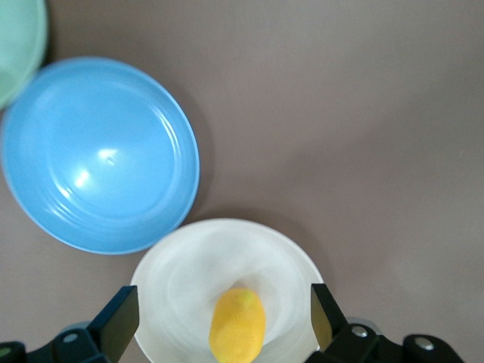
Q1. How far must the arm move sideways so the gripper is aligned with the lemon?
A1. 0.2 inches right

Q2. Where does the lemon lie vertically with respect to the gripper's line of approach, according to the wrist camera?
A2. 3.7 inches down

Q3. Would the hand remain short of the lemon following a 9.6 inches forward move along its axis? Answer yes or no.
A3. No

